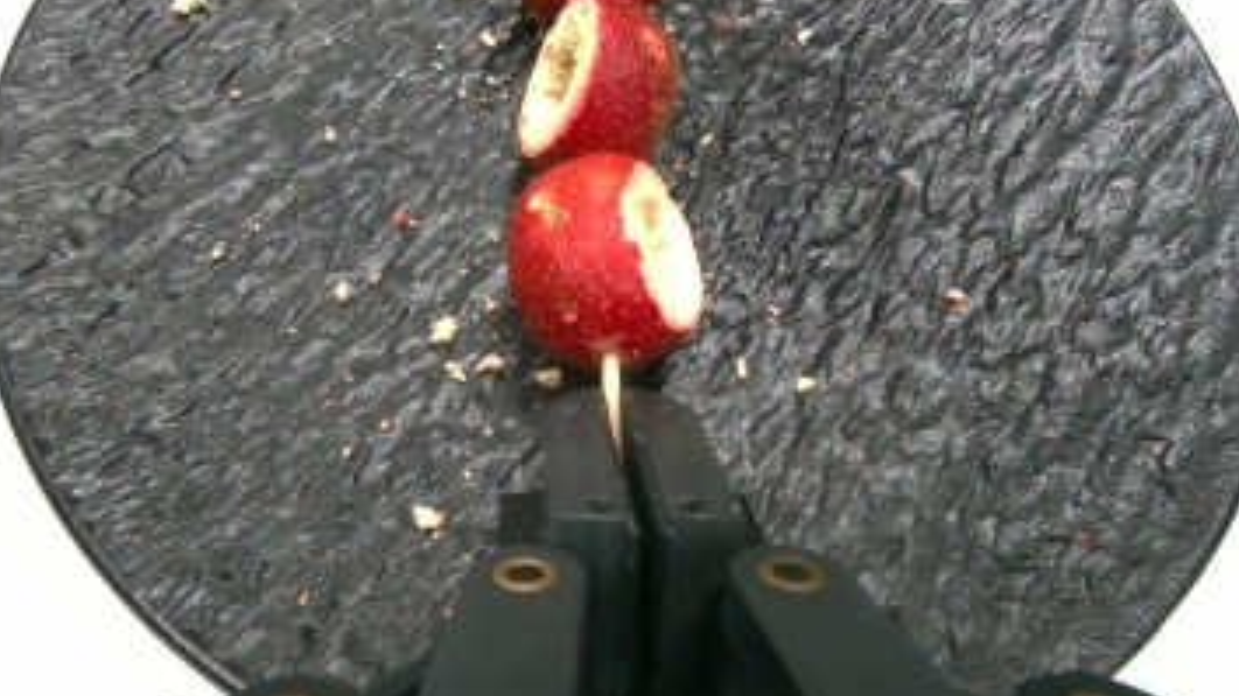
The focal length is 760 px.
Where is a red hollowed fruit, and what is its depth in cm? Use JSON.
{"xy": [603, 264], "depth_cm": 9.1}
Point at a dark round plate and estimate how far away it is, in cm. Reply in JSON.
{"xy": [950, 138], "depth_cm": 14.1}
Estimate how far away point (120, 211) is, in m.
0.121
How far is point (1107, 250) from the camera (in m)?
0.129
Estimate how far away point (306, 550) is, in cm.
10.4
